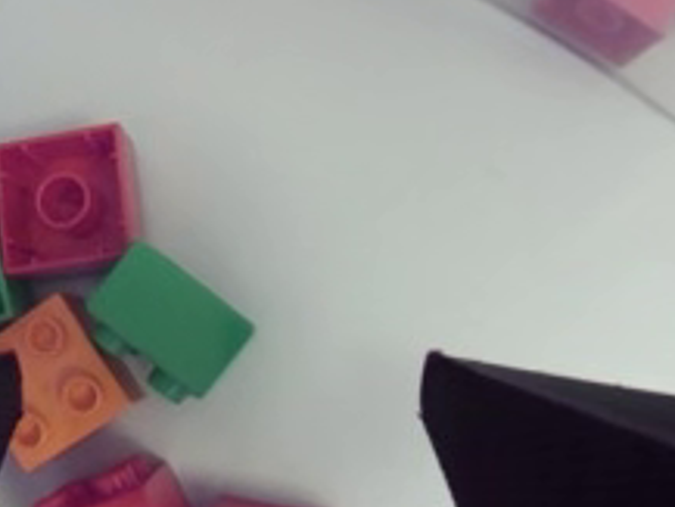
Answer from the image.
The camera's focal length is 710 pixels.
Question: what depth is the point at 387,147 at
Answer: 18.3 cm.

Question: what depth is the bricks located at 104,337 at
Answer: 14.4 cm.

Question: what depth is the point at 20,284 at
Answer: 16.0 cm.

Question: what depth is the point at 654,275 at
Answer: 18.5 cm.

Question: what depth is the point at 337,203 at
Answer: 18.0 cm.

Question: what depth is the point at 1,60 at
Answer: 17.7 cm.

